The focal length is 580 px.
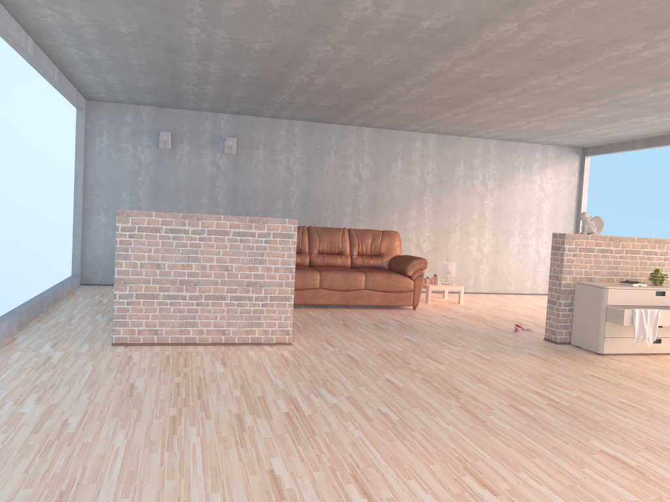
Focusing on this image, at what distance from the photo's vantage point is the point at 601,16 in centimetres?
373

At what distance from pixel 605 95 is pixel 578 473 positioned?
4.49 m

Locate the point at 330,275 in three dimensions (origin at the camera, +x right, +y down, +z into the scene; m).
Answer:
(-0.06, 0.29, 6.88)

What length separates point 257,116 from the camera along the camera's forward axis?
826 centimetres

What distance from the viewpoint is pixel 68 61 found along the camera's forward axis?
5.68 meters

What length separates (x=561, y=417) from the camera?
132 inches

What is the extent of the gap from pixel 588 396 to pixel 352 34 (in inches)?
121

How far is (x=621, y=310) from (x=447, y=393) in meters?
2.14

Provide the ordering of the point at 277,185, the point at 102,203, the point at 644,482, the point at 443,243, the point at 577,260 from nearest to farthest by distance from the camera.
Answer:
the point at 644,482 < the point at 577,260 < the point at 102,203 < the point at 277,185 < the point at 443,243

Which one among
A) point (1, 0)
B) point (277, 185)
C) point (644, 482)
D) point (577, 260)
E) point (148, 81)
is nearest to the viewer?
point (644, 482)

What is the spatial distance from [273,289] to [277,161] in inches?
155

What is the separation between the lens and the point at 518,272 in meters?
9.50

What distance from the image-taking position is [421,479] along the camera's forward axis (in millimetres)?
2444

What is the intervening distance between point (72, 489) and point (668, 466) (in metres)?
2.62

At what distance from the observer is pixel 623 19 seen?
3.76m

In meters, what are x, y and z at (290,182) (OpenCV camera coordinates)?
(-0.64, -1.01, 8.46)

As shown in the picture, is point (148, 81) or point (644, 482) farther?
point (148, 81)

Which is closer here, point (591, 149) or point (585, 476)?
point (585, 476)

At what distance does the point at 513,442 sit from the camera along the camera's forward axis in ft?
9.57

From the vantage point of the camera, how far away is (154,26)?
4433 millimetres

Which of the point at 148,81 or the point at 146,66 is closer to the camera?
the point at 146,66

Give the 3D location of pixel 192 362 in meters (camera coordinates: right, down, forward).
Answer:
(-1.02, 0.79, 4.13)

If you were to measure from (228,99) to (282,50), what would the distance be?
95.6 inches
